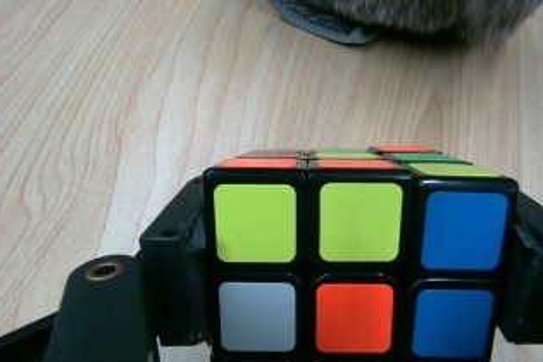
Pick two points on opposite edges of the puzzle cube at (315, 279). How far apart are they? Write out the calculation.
Actual size ≈ 6.2 cm
Edge pixels: (207, 279), (502, 279)
Size in the image = 502 - 207 = 295 px
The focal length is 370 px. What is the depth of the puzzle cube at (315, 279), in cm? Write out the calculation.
Distance = focal length × actual size / size in the image = 370 × 6.2 / 295 = 7.8 cm
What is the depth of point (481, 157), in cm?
15.9
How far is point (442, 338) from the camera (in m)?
0.080
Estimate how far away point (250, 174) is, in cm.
7.4
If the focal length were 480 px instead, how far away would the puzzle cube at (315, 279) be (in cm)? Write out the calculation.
Distance = focal length × actual size / size in the image = 480 × 6.2 / 295 = 10.1 cm
